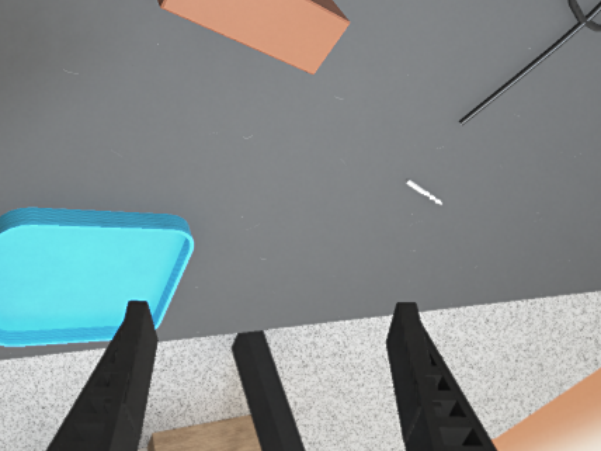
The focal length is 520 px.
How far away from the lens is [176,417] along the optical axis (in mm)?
2515

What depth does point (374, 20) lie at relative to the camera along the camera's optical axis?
34.7 cm

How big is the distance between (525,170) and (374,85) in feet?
0.80

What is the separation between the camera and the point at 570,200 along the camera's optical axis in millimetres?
637

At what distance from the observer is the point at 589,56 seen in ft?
1.49

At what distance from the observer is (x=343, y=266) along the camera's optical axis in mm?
571

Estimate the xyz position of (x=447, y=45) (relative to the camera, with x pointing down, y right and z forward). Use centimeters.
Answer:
(-13.0, 10.6, 38.7)

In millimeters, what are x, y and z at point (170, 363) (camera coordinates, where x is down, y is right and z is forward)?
(559, -529, 2079)

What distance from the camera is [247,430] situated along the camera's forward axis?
2.74m

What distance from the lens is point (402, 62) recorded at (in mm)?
383

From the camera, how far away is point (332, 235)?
519 millimetres

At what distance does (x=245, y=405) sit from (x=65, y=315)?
7.838 feet
